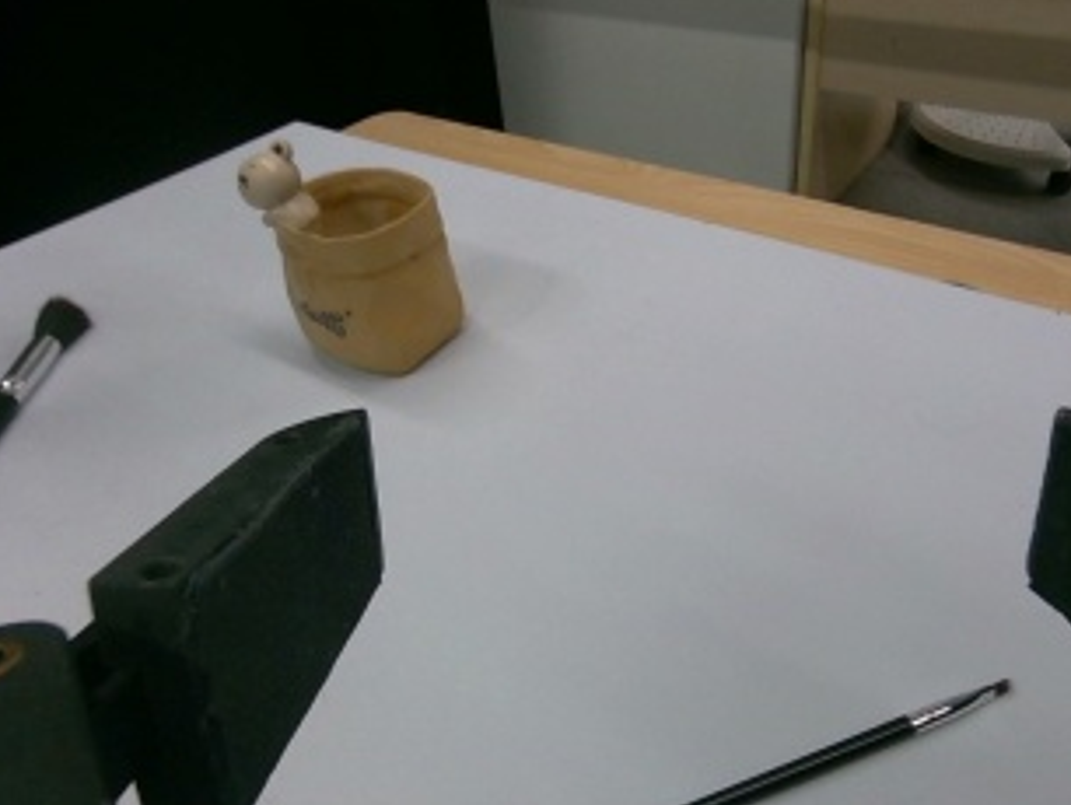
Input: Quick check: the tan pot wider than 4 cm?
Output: Yes
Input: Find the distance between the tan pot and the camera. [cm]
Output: 33.0
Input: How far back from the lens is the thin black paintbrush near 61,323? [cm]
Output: 41.0
